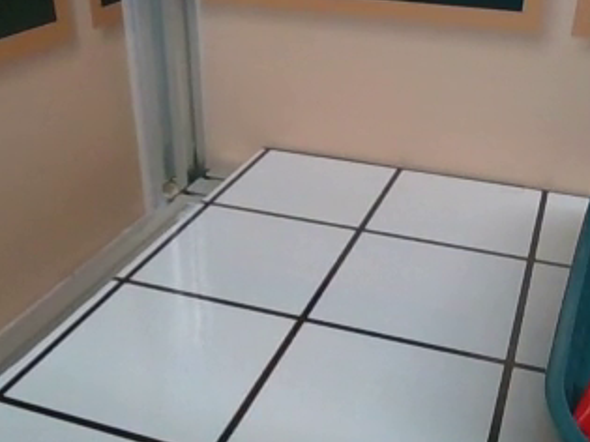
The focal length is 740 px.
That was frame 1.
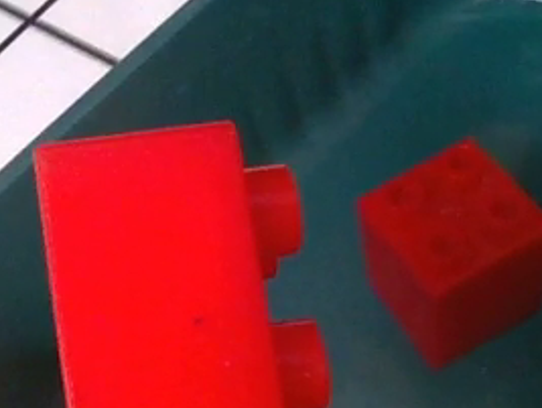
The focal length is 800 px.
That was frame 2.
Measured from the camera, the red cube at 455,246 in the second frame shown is eighteen centimetres away.
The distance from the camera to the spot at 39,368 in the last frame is twenty centimetres.
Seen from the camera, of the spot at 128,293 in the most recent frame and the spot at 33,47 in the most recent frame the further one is the spot at 33,47 in the most recent frame.
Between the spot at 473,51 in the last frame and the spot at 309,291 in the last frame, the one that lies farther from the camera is the spot at 473,51 in the last frame.
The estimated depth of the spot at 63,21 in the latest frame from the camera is thirty-one centimetres.
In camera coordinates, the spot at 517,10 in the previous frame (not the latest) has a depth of forty-five centimetres.
